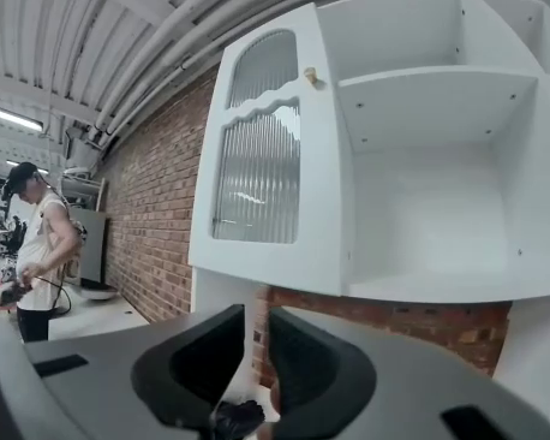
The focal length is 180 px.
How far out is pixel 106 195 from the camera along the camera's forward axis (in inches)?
74.48

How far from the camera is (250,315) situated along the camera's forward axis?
52.7cm

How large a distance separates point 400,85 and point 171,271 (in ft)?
3.759

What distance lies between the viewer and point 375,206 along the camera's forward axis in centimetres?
43.9

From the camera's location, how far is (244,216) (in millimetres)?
307

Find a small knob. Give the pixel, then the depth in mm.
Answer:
(310, 75), 246 mm

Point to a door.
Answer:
[264, 171]

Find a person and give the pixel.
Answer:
[37,244]

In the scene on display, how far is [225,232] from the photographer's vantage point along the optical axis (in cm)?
32.3

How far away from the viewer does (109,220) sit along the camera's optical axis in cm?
163.4

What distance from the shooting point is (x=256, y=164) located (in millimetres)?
310

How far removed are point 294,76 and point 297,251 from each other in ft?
1.035

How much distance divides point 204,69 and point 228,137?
1.303m

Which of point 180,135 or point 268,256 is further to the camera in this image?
point 180,135

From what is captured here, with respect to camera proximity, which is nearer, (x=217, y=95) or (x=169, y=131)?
(x=217, y=95)

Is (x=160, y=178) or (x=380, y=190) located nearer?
(x=380, y=190)

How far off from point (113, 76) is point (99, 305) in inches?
89.51

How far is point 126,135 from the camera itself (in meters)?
1.831

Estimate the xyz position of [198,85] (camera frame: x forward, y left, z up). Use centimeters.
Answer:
(107.6, 54.2, 99.3)

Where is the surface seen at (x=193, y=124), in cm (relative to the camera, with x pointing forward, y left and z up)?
(99.9, 50.6, 61.2)
